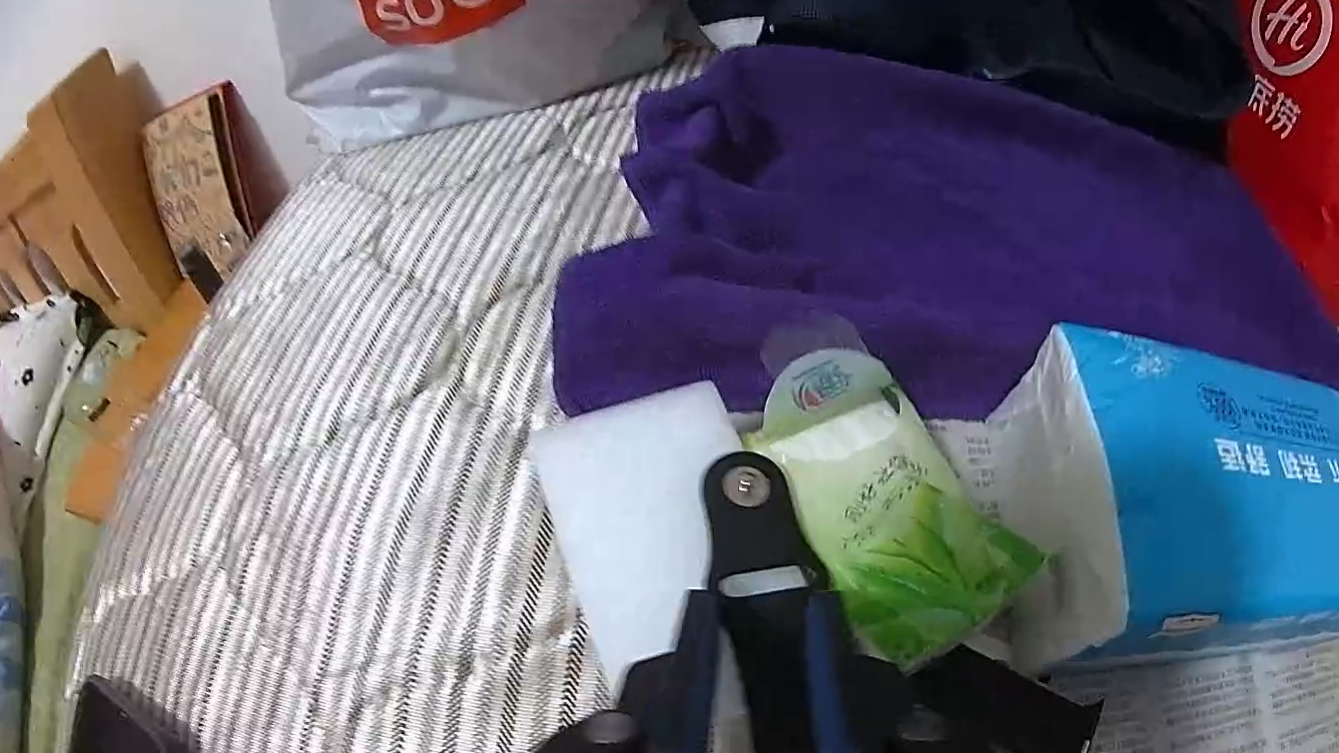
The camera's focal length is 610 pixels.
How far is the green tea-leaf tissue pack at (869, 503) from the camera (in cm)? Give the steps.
True size ~ 8.1 cm
Edges: (772, 390), (979, 629)
Apparent size = sqrt((979 - 772)**2 + (629 - 390)**2) = 316 px
Distance = focal length * true size / apparent size = 610 * 8.1 / 316 = 15.6 cm
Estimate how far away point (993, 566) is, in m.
0.14
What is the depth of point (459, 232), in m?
0.24
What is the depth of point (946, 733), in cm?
7.7
